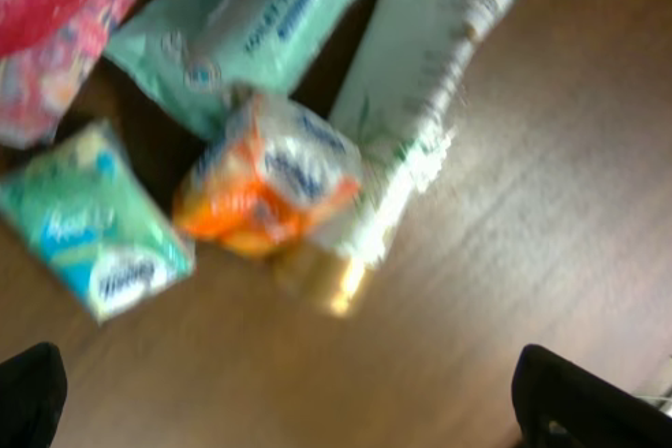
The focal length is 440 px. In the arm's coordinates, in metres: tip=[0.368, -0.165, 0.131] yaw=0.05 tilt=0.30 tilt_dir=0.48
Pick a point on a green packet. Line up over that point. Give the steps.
Green packet: at (73, 201)
Going straight down, the gripper lands at: (220, 221)
Error right in the picture ≈ -0.057 m
Error up in the picture ≈ 0.012 m
Picture right, in the arm's axes = (cos(yaw), sin(yaw)) = (cos(0.05), sin(0.05)) = (0.999, 0.050)
Picture up, in the arm's axes = (-sin(yaw), cos(yaw)) = (-0.050, 0.999)
Move = error right · picture right + error up · picture up = -0.057 · (0.999, 0.050) + 0.012 · (-0.050, 0.999) = (-0.058, 0.009) m
Goal = tip + move = (0.368, -0.165) + (-0.058, 0.009) = (0.310, -0.156) m
Length of the move = √((-0.058)² + 0.009²) = 0.059 m
Lined up before the move (within 0.02 m)? 0.059 ≥ 0.02, so no
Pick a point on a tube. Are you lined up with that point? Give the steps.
Tube: at (443, 4)
Going straight down, the gripper lands at: (220, 221)
Error right in the picture ≈ 0.094 m
Error up in the picture ≈ 0.087 m
Picture right, in the arm's axes = (cos(yaw), sin(yaw)) = (cos(0.05), sin(0.05)) = (0.999, 0.050)
Picture up, in the arm's axes = (-sin(yaw), cos(yaw)) = (-0.050, 0.999)
Move = error right · picture right + error up · picture up = 0.094 · (0.999, 0.050) + 0.087 · (-0.050, 0.999) = (0.090, 0.092) m
Goal = tip + move = (0.368, -0.165) + (0.090, 0.092) = (0.458, -0.073) m
Length of the move = √(0.090² + 0.092²) = 0.129 m
Lined up (within 0.02 m)? 0.129 ≥ 0.02, so no
